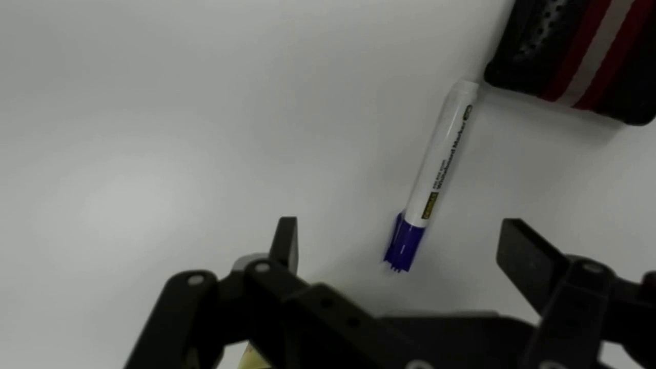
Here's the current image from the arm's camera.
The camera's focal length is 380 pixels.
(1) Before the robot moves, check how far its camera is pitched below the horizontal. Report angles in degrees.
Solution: 69 degrees.
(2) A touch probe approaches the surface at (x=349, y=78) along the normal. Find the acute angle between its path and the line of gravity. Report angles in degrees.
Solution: 0 degrees.
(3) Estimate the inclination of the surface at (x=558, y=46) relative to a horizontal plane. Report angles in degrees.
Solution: 15 degrees.
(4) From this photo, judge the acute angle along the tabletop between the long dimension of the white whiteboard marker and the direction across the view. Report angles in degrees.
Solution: 74 degrees.
